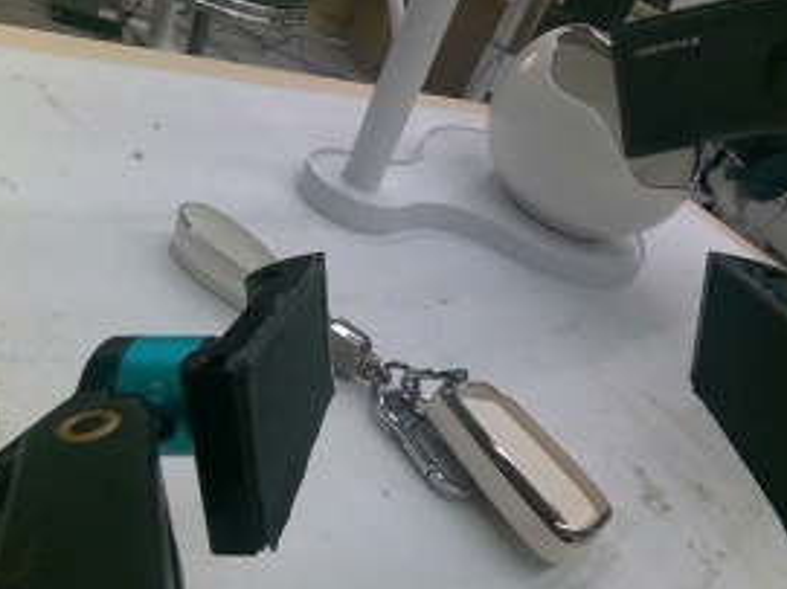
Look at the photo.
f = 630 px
### Work out how long the cream key fob @ (538,488) is.
[A] 12 centimeters
[B] 7 centimeters
B

### Depth of the cream key fob @ (538,488) from the viewer?
[A] 19 centimeters
[B] 34 centimeters
A

